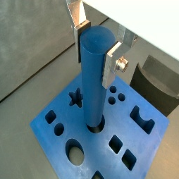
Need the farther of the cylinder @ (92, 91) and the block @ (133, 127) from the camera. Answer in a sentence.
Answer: The farther one is the block.
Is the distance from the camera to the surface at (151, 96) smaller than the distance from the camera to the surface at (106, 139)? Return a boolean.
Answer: false
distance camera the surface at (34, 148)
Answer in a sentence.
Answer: The camera is 271mm from the surface at (34, 148).
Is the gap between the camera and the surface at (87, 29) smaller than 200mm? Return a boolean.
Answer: true
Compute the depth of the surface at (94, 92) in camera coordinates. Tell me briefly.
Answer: Close to 153mm.
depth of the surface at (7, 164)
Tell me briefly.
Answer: Depth: 255mm.
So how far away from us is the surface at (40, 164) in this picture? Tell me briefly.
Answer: About 255mm from the camera.
